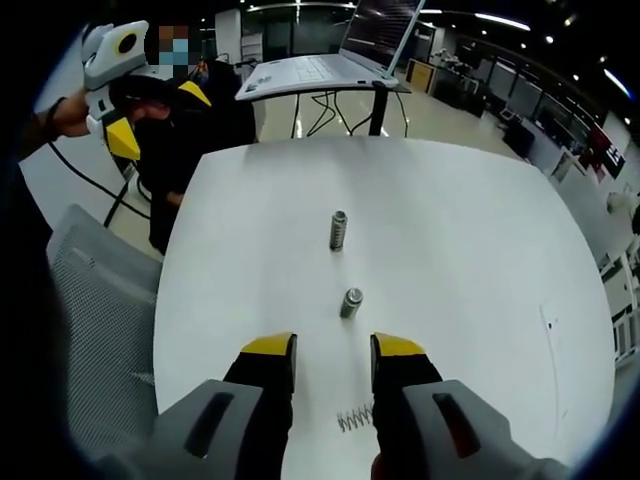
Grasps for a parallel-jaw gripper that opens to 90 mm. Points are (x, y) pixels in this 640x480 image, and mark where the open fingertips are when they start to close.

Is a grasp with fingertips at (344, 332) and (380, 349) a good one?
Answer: No

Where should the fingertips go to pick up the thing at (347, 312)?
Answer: [[332, 298], [367, 314]]

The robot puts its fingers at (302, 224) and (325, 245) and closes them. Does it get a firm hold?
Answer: No

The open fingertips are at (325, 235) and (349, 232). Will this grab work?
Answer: Yes

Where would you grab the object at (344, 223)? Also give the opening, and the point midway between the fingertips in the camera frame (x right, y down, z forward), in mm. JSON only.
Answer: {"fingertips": [[321, 231], [354, 236]], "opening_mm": 37, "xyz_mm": [10, -12, 234]}

